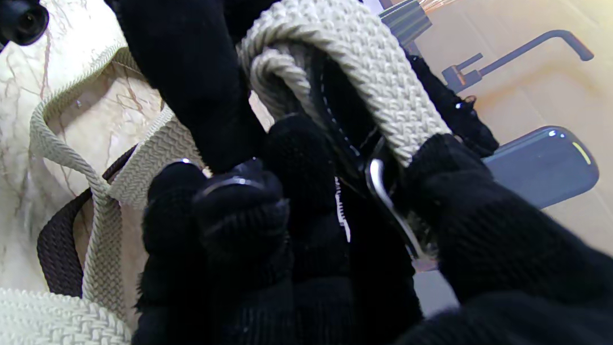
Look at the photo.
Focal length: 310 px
<question>depth from camera for the spot at pixel <514, 13>
Reply in plain English.</question>
<answer>Maybe 43.4 centimetres.</answer>
<question>Say whether the spot at pixel <347, 121> is located less than 20 centimetres from the camera that shot this.</question>
<answer>Yes</answer>
<question>In this picture, how far from the camera is the spot at pixel <502, 139>? Reply in plain English.</question>
<answer>The depth is 37.6 centimetres.</answer>
<question>How do the spot at pixel <424, 3> and the spot at pixel <58, 143> compare, which is closer to the camera? Reply in plain English.</question>
<answer>The spot at pixel <58, 143>.</answer>
